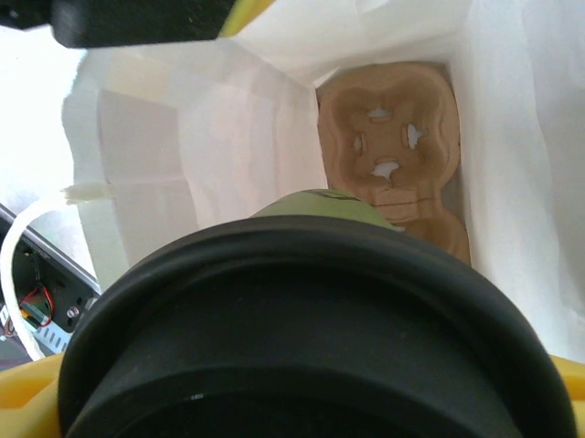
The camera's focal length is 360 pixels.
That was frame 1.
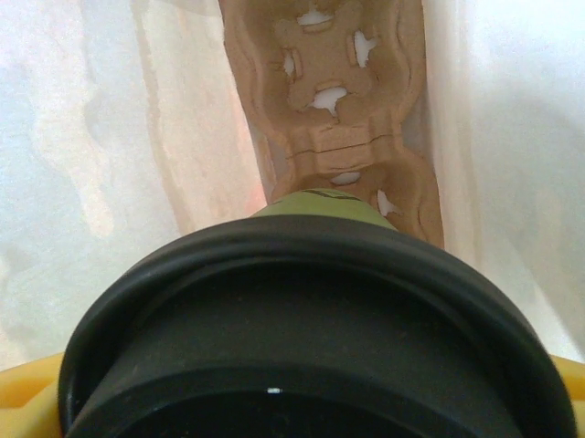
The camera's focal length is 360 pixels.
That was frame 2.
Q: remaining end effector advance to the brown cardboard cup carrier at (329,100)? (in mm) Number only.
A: 90
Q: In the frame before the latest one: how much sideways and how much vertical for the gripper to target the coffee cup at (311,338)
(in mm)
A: 2 to the right / 40 up
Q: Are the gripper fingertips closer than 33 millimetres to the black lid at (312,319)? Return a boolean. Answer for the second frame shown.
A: false
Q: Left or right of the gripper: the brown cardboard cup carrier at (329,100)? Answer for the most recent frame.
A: right
